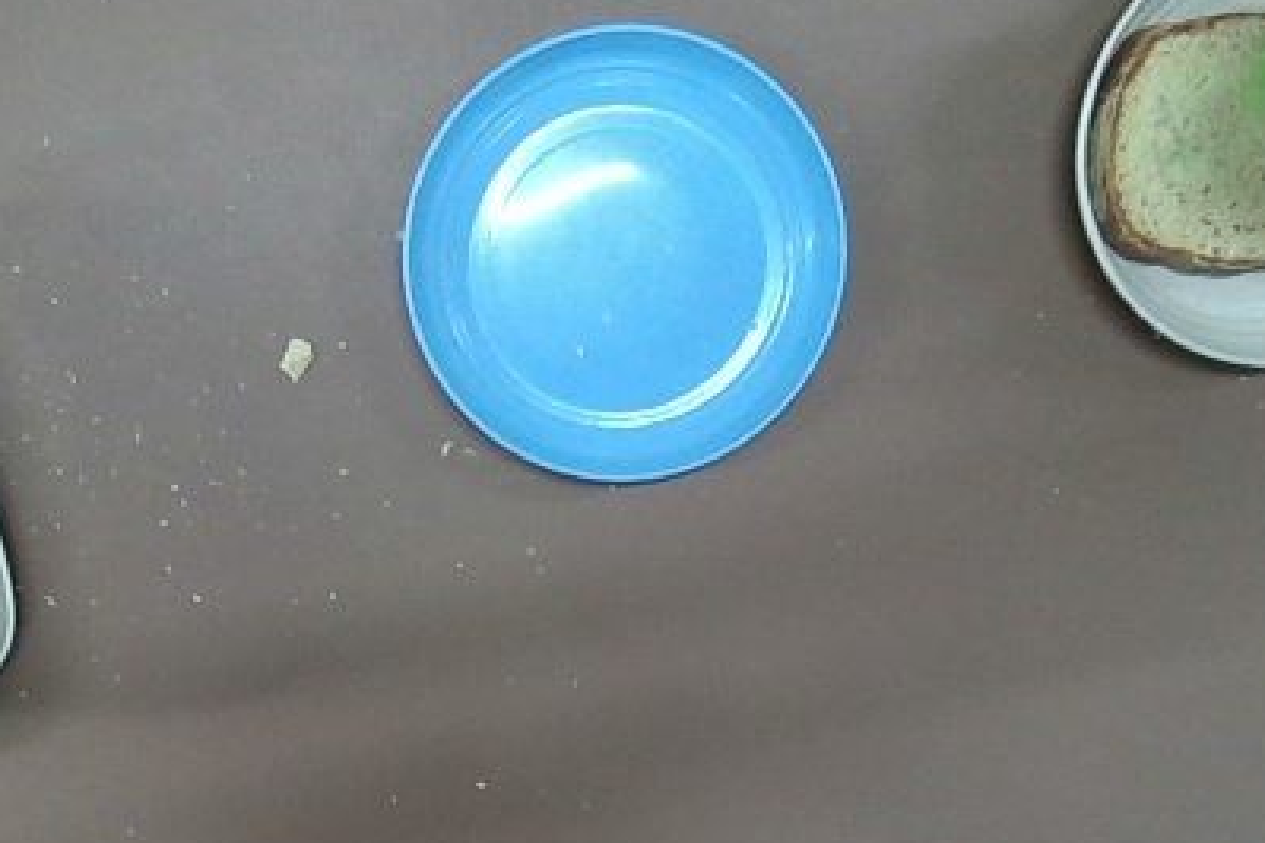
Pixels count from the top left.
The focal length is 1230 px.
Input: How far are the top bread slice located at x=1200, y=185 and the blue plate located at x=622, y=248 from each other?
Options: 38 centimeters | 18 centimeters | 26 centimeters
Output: 26 centimeters
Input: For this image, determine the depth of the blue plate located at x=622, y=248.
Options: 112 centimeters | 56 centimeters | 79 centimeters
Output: 56 centimeters
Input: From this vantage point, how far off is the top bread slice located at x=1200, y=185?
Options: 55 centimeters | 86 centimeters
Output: 55 centimeters
